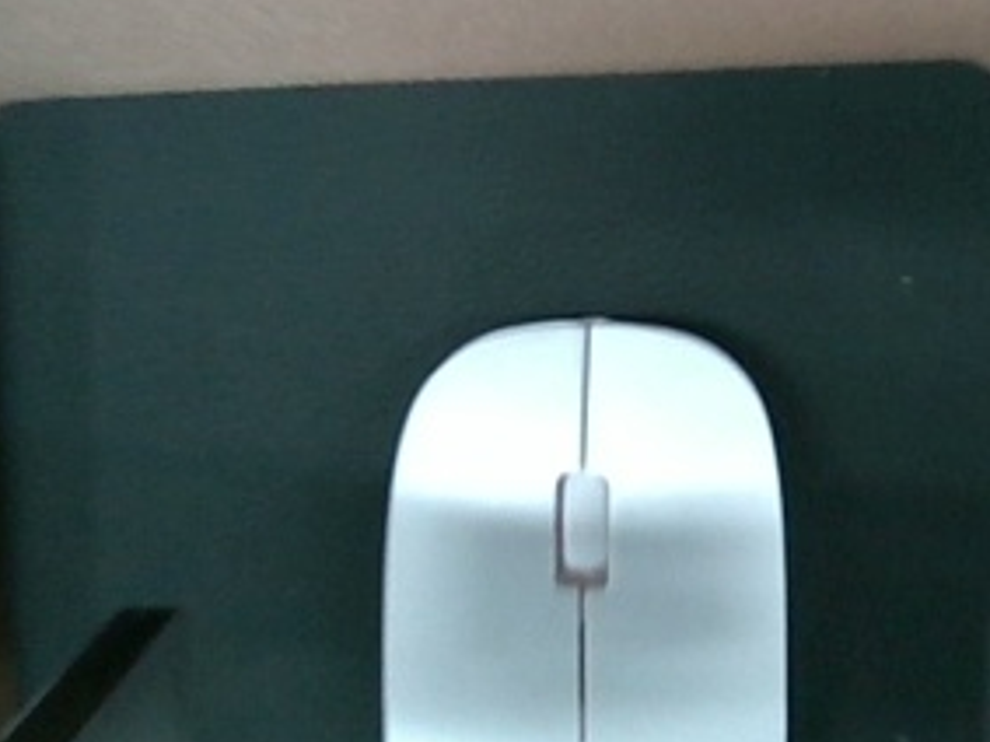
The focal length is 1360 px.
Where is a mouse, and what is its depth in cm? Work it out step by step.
Location: (585, 512)
Edge pixels: (383, 659), (785, 659)
Apparent size = 785 - 383 = 402 px
True size ≈ 5.8 cm
Depth = focal length · true size / apparent size = 1360 · 5.8 / 402 = 19.6 cm
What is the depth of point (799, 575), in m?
0.21
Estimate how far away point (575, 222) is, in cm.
20.3
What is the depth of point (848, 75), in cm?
20.0
